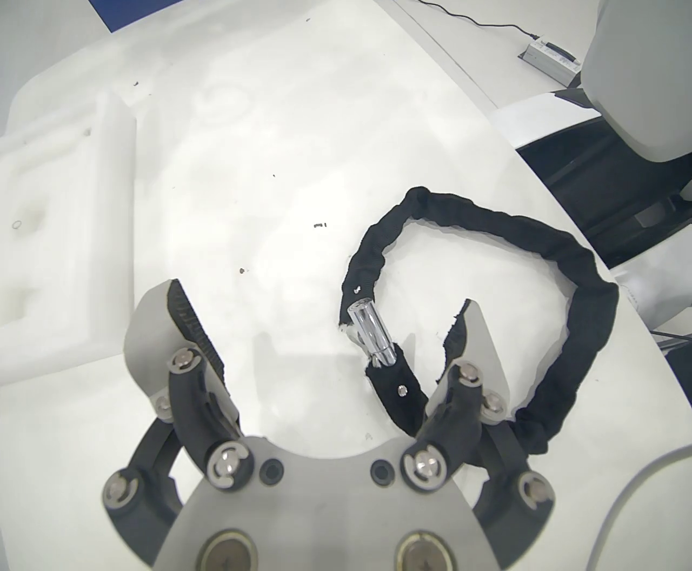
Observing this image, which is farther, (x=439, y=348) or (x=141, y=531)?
(x=439, y=348)

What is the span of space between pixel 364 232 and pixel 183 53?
15.37 inches

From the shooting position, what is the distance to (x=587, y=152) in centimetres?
51.9

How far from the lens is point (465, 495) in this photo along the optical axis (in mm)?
169

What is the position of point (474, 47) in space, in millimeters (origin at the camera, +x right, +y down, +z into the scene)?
(674, -1136, 1126)

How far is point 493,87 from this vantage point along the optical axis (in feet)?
3.47

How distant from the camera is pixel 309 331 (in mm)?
215

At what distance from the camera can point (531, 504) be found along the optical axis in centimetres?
6.1

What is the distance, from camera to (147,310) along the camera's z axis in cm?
9.3

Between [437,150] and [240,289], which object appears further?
[437,150]

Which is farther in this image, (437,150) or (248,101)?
(248,101)

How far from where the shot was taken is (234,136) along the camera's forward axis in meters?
0.29

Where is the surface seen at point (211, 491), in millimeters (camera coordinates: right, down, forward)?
(-27, 45, 55)

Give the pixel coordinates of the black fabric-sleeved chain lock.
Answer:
(568, 260)

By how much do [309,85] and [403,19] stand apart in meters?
1.49

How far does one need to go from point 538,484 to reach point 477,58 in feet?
5.39

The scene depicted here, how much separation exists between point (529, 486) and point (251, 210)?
26.8 cm

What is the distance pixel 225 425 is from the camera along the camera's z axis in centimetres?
7.4
